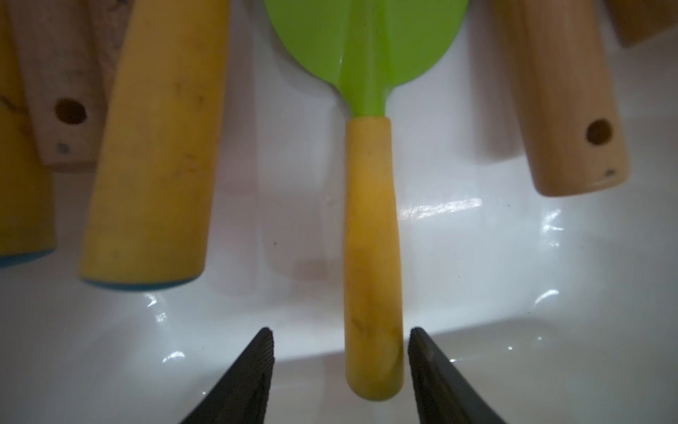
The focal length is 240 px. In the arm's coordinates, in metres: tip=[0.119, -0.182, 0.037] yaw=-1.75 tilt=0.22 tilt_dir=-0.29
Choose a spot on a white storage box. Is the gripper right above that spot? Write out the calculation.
White storage box: pixel (513, 264)
Where the gripper would land: (340, 342)
Gap right in the picture ≈ 0.084 m
Gap up in the picture ≈ 0.019 m
Picture right, in the arm's axes = (cos(yaw), sin(yaw)) = (cos(-1.75), sin(-1.75)) = (-0.178, -0.984)
Picture up, in the arm's axes = (-sin(yaw), cos(yaw)) = (0.984, -0.178)
Move = gap right × picture right + gap up × picture up = 0.084 × (-0.178, -0.984) + 0.019 × (0.984, -0.178) = (0.004, -0.086) m
Goal = tip + move = (0.119, -0.182) + (0.004, -0.086) = (0.123, -0.268) m
Length of the move = √(0.004² + (-0.086)²) = 0.086 m
Lined up (within 0.02 m)? 0.086 ≥ 0.02, so no
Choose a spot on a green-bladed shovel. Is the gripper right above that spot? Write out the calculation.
Green-bladed shovel: pixel (372, 238)
Where the gripper would land: (340, 342)
Gap right in the picture ≈ 0.012 m
Gap up in the picture ≈ 0.043 m
Picture right, in the arm's axes = (cos(yaw), sin(yaw)) = (cos(-1.75), sin(-1.75)) = (-0.178, -0.984)
Picture up, in the arm's axes = (-sin(yaw), cos(yaw)) = (0.984, -0.178)
Move = gap right × picture right + gap up × picture up = 0.012 × (-0.178, -0.984) + 0.043 × (0.984, -0.178) = (0.040, -0.019) m
Goal = tip + move = (0.119, -0.182) + (0.040, -0.019) = (0.159, -0.201) m
Length of the move = √(0.040² + (-0.019)²) = 0.044 m
Lined up (within 0.02 m)? 0.044 ≥ 0.02, so no
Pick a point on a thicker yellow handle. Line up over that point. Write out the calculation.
Thicker yellow handle: pixel (154, 165)
Where the gripper would land: (340, 342)
Gap right in the picture ≈ -0.045 m
Gap up in the picture ≈ 0.068 m
Picture right, in the arm's axes = (cos(yaw), sin(yaw)) = (cos(-1.75), sin(-1.75)) = (-0.178, -0.984)
Picture up, in the arm's axes = (-sin(yaw), cos(yaw)) = (0.984, -0.178)
Move = gap right × picture right + gap up × picture up = -0.045 × (-0.178, -0.984) + 0.068 × (0.984, -0.178) = (0.075, 0.032) m
Goal = tip + move = (0.119, -0.182) + (0.075, 0.032) = (0.194, -0.150) m
Length of the move = √(0.075² + 0.032²) = 0.082 m
Already lined up (within 0.02 m)? 0.082 ≥ 0.02, so no
